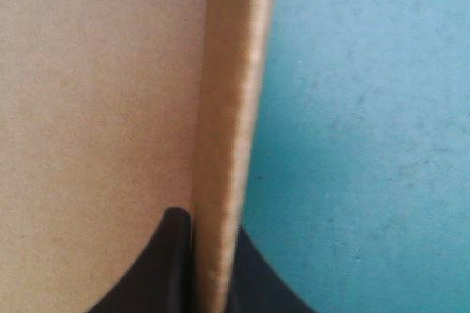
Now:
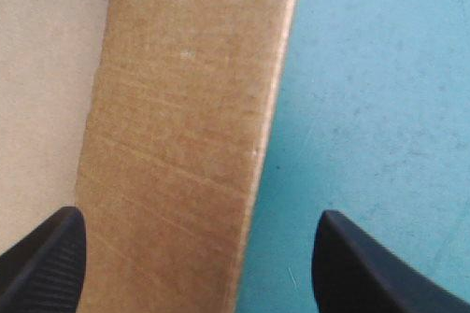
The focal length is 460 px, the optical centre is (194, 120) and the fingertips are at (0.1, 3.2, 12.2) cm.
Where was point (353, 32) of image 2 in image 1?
out of view
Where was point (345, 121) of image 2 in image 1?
[345, 113]
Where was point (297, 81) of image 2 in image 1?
[280, 63]
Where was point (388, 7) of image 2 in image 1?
out of view
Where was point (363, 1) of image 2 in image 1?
out of view
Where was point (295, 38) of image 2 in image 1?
[277, 6]
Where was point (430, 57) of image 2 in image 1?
[459, 18]
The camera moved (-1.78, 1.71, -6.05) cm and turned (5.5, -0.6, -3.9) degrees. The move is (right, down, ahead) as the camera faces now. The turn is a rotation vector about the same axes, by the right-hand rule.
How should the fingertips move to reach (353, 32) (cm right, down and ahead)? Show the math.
Match in image 1: out of view, so can't triangulate
Depth: about 23.1 cm
Right of the camera = (x - centre x) * depth / focal length = (353 - 194) * 23.1 / 460 = 8.0 cm
Down from the camera = (y - centre y) * depth / focal length = (32 - 120) * 23.1 / 460 = -4.4 cm
Offset = (right, down, depth) - fingertips = (8.0, -4.4, 23.1) - (0.1, 3.2, 12.2) = (7.9, -7.6, 10.9) cm
If I closed now, would that point be between the fingertips? no
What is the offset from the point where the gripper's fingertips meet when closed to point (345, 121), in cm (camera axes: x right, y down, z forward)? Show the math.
Match in image 1: (345, 113)
Lens distortion: small
With the camera's turn undone = (345, 113) rotated by (-5.5, 0.6, 3.9) degrees = (350, 168)
Disparity in y = 168 - 121 = 47 px
Pixels from centre = 168 - 120 = 48 px
Depth = (focal length * move down - pixels from centre * move ahead) / disparity = (460 * 1.71 - 48 * (-6.05)) / 47 = (786.6 - (-290.4)) / 47 = 1077 / 47 = 22.9 cm
Right of the camera = (x - centre x) * depth / focal length = (345 - 194) * 22.9 / 460 = 7.5 cm
Down from the camera = (y - centre y) * depth / focal length = (121 - 120) * 22.9 / 460 = 0.0 cm
Offset = (right, down, depth) - fingertips = (7.5, 0.0, 22.9) - (0.1, 3.2, 12.2) = (7.4, -3.2, 10.7) cm
If I closed now, would that point be between the fingertips? no
